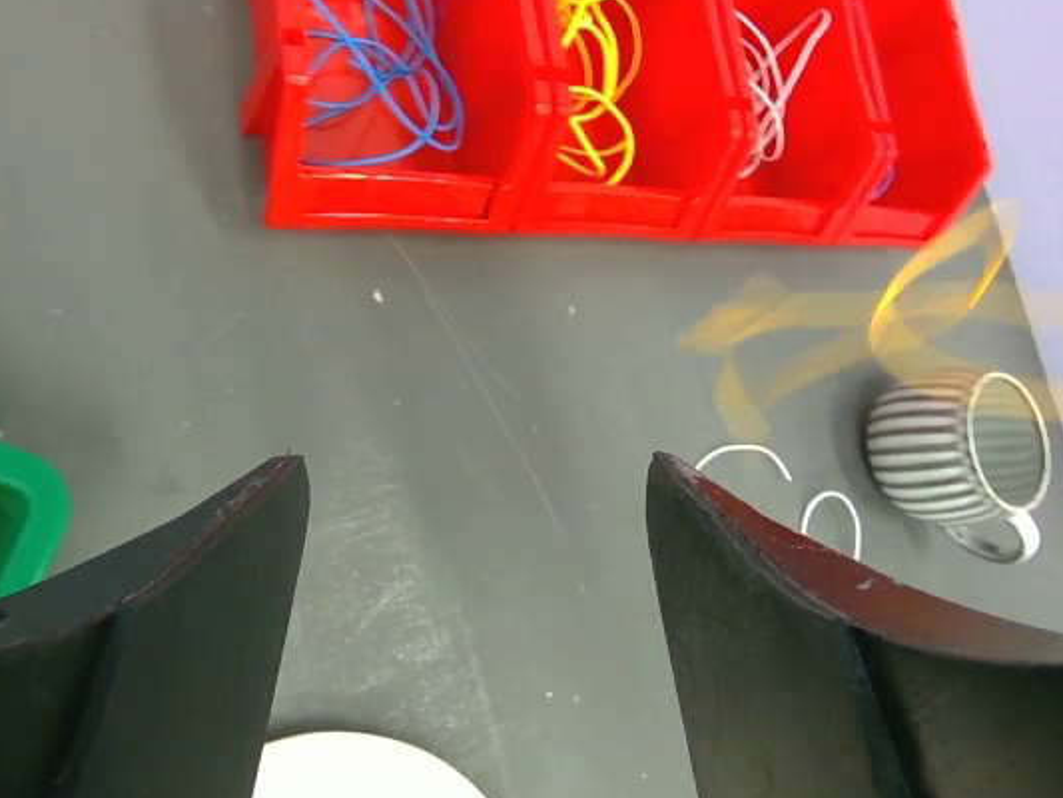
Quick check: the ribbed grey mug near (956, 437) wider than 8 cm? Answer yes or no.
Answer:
yes
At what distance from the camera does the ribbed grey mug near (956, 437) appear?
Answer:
460 mm
